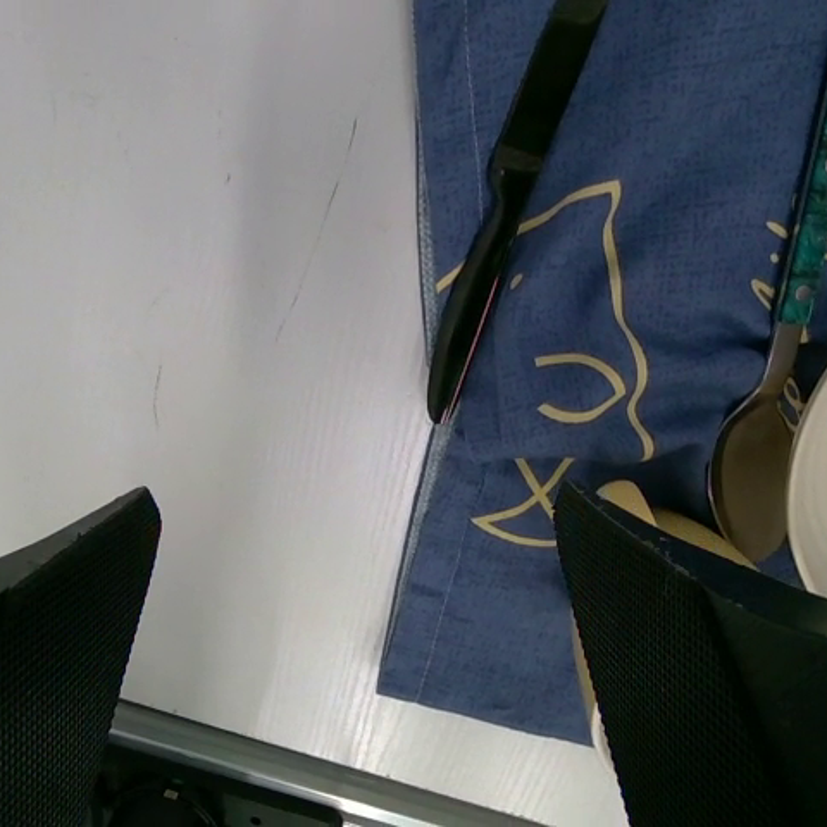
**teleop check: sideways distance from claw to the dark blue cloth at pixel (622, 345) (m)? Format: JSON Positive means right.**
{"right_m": 0.108}

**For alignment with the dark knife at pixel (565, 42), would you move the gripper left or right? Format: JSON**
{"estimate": "right"}

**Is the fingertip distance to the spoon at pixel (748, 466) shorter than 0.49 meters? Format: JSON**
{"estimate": true}

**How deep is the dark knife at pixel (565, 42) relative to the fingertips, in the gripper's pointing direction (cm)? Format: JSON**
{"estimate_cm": 18.4}

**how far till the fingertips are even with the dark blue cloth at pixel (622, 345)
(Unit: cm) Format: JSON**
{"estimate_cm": 11.5}

